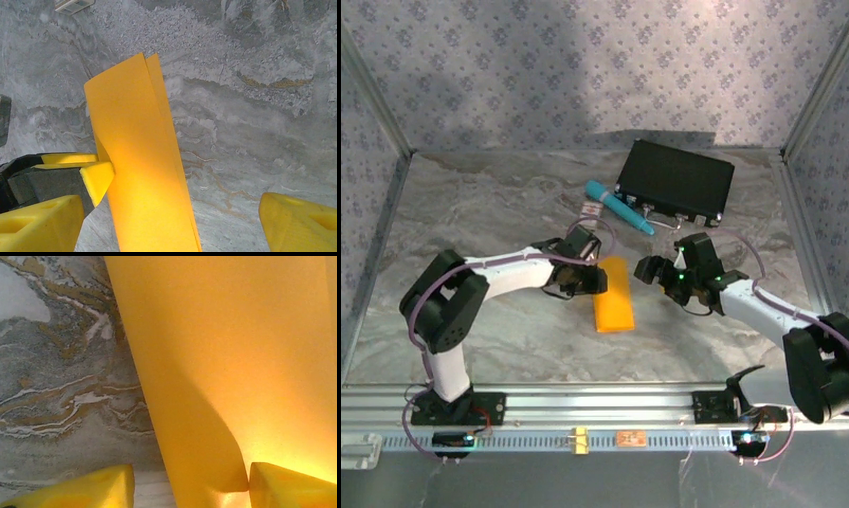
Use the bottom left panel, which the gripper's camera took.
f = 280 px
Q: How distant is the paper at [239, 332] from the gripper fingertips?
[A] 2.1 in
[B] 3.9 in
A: [A]
